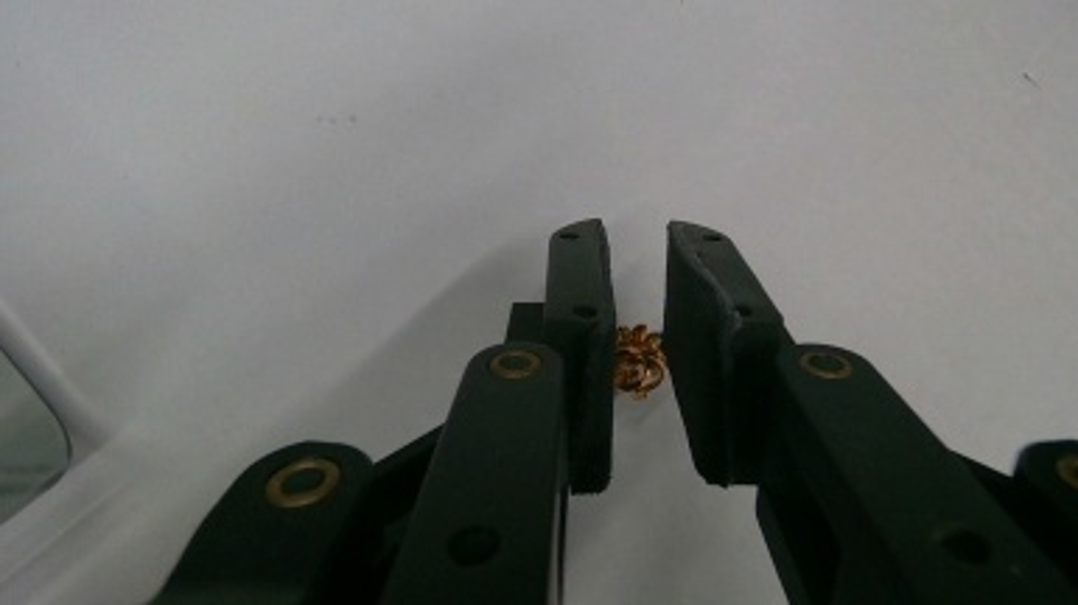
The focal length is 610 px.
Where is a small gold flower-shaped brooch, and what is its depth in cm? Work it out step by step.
Pixel: (639, 362)
Edges: (638, 399), (643, 326)
Size in pixels = sqrt((643 - 638)^2 + (399 - 326)^2) = 73 px
Physical size: about 1.2 cm
Depth = focal length * physical size / size in pixels = 610 * 1.2 / 73 = 10.0 cm
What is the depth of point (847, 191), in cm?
14.0
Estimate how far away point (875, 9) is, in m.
0.16
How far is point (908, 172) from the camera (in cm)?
14.5
